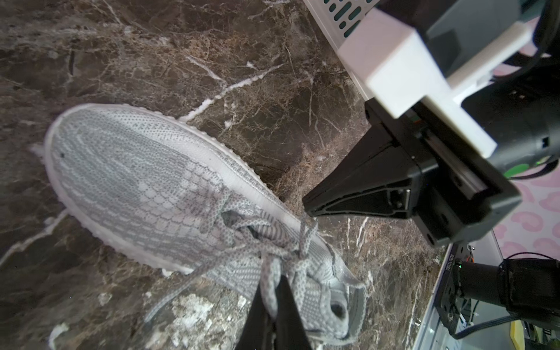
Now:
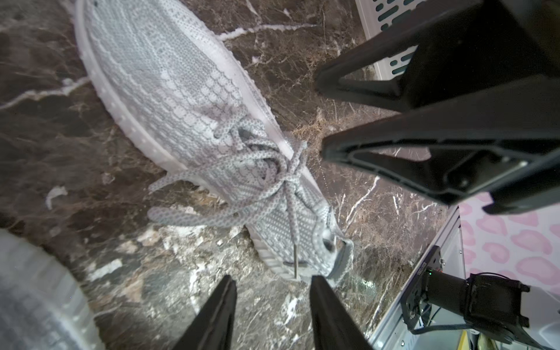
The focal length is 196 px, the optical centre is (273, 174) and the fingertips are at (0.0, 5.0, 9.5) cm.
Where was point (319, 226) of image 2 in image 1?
[325, 296]
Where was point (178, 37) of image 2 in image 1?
[147, 146]
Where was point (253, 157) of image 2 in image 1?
[245, 243]
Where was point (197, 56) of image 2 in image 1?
[170, 155]
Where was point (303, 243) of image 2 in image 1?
[312, 314]
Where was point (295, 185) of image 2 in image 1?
[295, 267]
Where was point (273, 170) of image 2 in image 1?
[267, 244]
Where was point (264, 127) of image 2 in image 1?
[249, 202]
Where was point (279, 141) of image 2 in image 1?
[268, 204]
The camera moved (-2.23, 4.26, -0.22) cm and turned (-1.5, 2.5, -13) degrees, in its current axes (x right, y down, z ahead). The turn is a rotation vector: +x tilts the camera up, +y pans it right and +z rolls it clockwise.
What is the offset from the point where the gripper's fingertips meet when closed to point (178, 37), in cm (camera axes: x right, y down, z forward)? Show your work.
Match in image 1: (147, 146)
Lens distortion: small, but non-square pixels can throw off triangulation
Depth by eye ≈ 12.3 cm
Right of the camera ≈ -6.0 cm
Down from the camera ≈ -8.1 cm
Offset = (right, down, depth) - fingertips = (-6.0, -8.1, 12.3) - (0.0, 5.0, 9.5) = (-6.0, -13.1, 2.8) cm
Would closing now pinch that exact spot? no
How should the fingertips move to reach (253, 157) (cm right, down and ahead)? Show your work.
Match in image 1: (245, 243)
Lens distortion: small
Corrected for the turn = (245, 243) rotated by (1.5, -2.5, 13) degrees = (222, 229)
Disparity in y = 229 - 157 = 72 px
Pixels from centre = 229 - 174 = 55 px
Depth = (focal length × move down - pixels from centre × move ahead) / disparity = (196 × 4.26 - 55 × (-0.22)) / 72 = (834.96 - (-12.1)) / 72 = 847.06 / 72 = 11.8 cm
Right of the camera = (x - centre x) × depth / focal length = (253 - 273) × 11.8 / 196 = -1.2 cm
Down from the camera = (y - centre y) × depth / focal length = (157 - 174) × 11.8 / 196 = -1.0 cm
Offset = (right, down, depth) - fingertips = (-1.2, -1.0, 11.8) - (0.0, 5.0, 9.5) = (-1.2, -6.0, 2.3) cm
Would closing now pinch that exact spot? no
